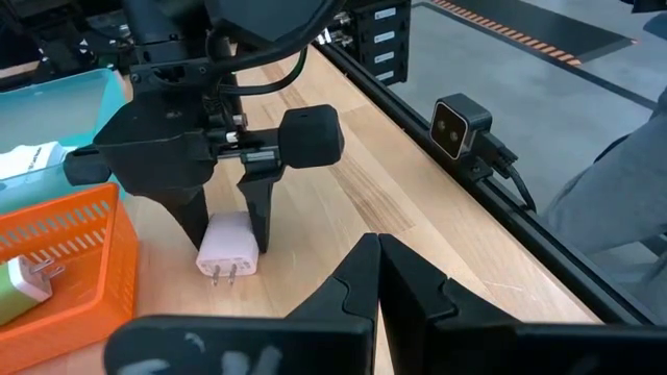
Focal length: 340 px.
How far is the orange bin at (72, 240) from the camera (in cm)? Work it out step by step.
Physical size ≈ 11.5 cm
Edge pixels: (69, 195), (69, 351)
Apparent size = 351 - 195 = 156 px
Depth = focal length · physical size / apparent size = 340 · 11.5 / 156 = 25.1 cm
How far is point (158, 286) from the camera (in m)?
0.262
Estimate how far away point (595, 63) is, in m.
1.894
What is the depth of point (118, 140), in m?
0.173
